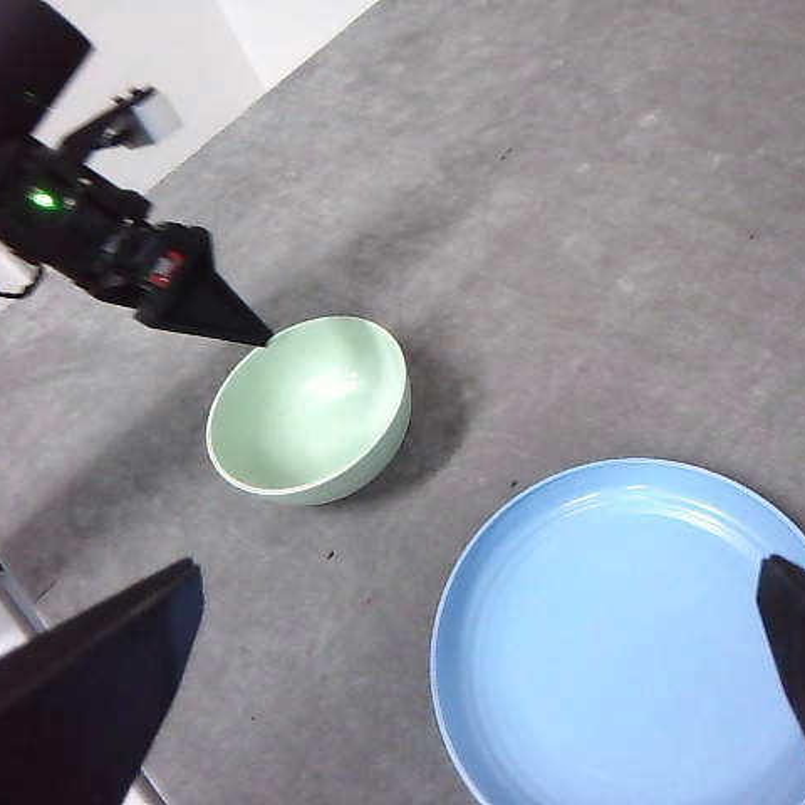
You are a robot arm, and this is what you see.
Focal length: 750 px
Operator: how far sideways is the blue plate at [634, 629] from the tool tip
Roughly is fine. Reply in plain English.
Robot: It's 3 in to the right.
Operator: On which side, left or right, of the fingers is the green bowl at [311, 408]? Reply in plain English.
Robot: For the green bowl, it's left.
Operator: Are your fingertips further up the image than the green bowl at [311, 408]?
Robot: No.
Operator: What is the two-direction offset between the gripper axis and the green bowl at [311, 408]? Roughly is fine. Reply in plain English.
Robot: It's 5 in to the left and 5 in down.
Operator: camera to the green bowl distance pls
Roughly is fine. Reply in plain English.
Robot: It's roughly 21 in from the lens.
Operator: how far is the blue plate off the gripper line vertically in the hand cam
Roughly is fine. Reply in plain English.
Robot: Estimate: 7 in down.
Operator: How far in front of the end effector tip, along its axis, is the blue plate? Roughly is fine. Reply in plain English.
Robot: 8 in in the pointing direction.
